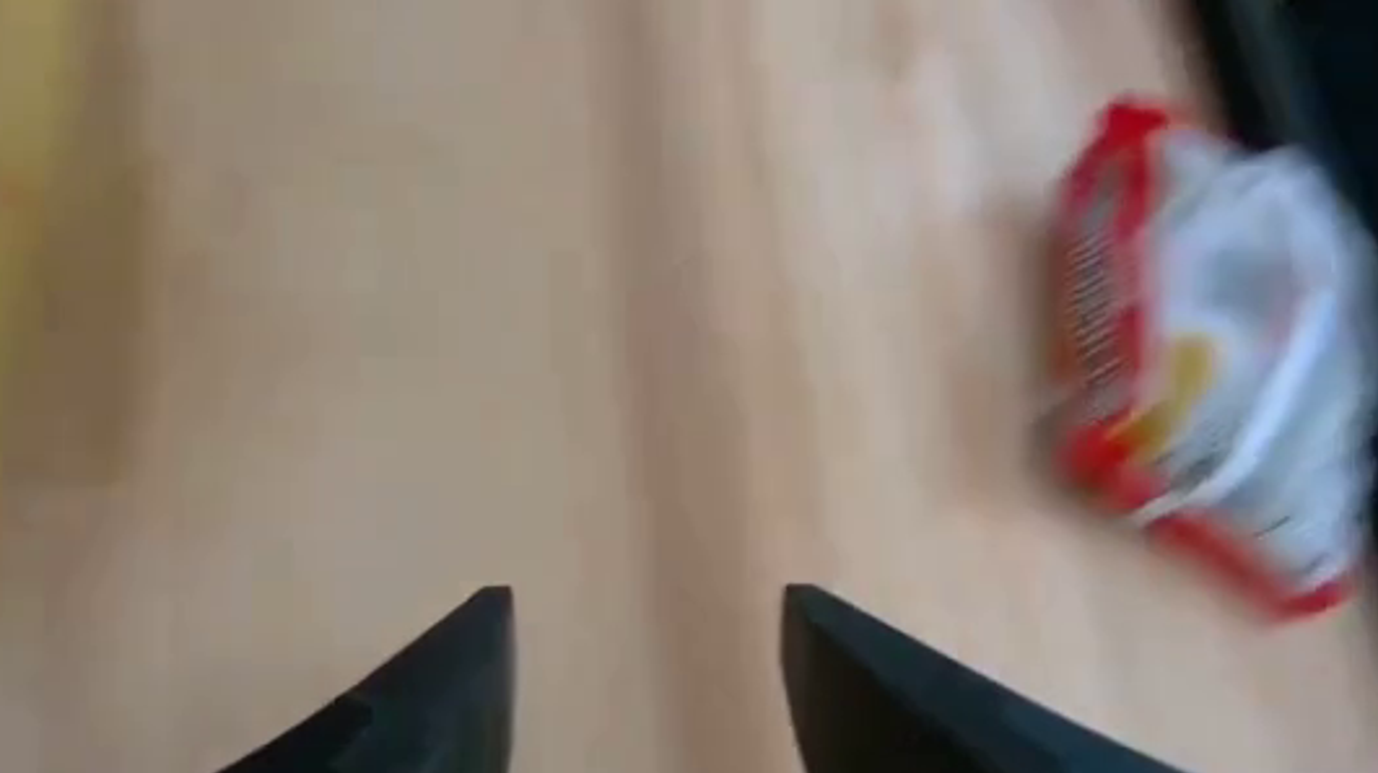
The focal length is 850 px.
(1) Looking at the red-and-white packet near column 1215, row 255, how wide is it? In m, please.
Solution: Around 0.092 m, I'd say.
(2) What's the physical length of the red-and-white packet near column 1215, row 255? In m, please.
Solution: Somewhere around 0.130 m.
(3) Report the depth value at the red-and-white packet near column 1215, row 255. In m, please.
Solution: Its depth is about 0.240 m.
